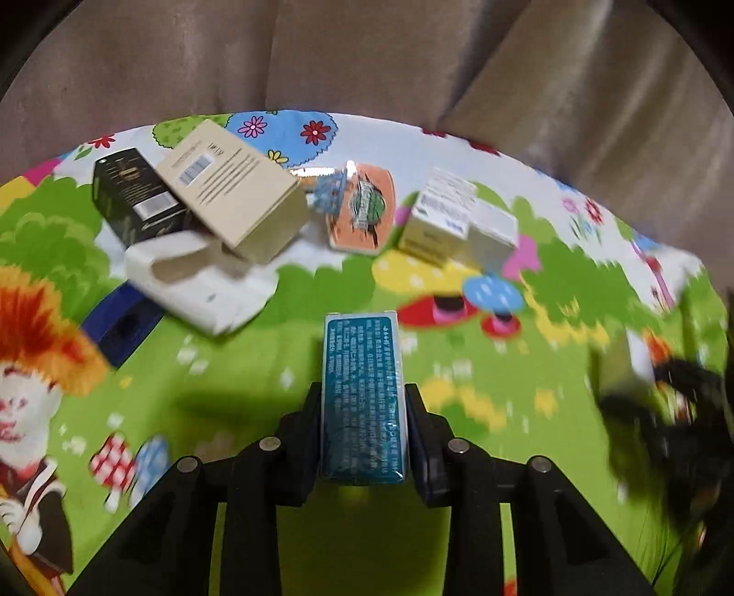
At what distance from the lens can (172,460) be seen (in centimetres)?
9.0

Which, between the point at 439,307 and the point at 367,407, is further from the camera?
the point at 439,307

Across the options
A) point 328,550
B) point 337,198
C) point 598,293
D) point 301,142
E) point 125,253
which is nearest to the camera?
point 328,550

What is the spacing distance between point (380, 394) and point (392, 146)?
0.21 m

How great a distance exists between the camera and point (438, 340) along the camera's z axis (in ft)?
0.53

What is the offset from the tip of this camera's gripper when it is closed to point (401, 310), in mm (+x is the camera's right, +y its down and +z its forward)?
(24, -38, 41)

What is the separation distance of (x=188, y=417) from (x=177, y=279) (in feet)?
0.23

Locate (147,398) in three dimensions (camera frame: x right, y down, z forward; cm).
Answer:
(-10.9, 4.1, 10.8)

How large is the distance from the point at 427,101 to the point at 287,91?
0.412 ft

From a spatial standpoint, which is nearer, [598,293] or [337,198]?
[337,198]

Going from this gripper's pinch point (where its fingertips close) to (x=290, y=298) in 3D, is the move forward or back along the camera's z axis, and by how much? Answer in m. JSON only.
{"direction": "forward", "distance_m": 0.032}

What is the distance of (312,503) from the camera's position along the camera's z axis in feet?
0.32

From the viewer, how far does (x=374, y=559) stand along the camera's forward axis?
0.09m

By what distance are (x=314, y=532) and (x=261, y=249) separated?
0.482 ft

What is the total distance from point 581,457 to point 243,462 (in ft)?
0.61

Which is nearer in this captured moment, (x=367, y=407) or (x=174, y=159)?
(x=367, y=407)

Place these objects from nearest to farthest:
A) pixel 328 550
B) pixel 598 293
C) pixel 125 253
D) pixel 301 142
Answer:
pixel 328 550
pixel 125 253
pixel 301 142
pixel 598 293

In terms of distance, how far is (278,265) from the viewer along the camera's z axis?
6.95 inches

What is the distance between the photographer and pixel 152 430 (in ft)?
0.32

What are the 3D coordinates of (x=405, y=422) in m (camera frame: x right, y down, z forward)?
(0.015, 0.036, 0.090)

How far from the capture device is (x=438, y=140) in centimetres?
22.1

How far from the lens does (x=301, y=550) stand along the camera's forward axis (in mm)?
83

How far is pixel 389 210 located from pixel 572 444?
20.2cm

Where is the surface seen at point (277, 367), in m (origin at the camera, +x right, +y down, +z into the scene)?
(-0.042, 0.025, 0.134)

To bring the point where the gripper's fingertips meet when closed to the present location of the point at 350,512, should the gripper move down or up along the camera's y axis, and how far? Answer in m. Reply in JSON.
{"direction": "down", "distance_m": 0.047}

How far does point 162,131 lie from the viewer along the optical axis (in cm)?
16.6

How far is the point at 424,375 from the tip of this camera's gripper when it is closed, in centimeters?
3.7
